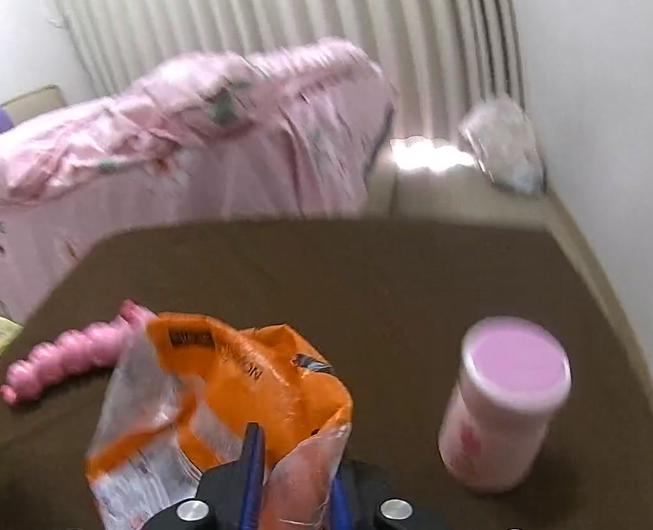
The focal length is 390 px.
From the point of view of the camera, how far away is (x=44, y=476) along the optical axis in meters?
0.167

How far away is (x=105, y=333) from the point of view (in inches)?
9.60

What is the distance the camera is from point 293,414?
0.106 metres

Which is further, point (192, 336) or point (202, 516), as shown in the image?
point (192, 336)

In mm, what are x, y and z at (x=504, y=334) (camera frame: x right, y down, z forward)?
(78, 28, 159)

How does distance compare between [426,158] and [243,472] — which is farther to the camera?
[426,158]

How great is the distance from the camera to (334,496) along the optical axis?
8.0cm

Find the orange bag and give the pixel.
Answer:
(240,419)

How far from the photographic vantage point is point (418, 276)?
1.048 ft

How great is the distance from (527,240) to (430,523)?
1.195 feet

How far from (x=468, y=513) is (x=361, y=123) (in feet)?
3.108

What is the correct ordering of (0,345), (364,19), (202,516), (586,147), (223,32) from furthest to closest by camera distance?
(223,32)
(364,19)
(586,147)
(0,345)
(202,516)

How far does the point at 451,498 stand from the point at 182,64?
0.573 m

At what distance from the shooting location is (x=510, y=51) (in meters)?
1.693

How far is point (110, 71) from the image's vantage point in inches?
87.86

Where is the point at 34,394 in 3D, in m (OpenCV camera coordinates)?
(-0.214, 0.086, 0.220)

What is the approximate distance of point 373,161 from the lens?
3.557 feet

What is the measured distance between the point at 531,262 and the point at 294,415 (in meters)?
0.305

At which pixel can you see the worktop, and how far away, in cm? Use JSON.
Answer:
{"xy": [451, 292], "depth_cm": 29.9}
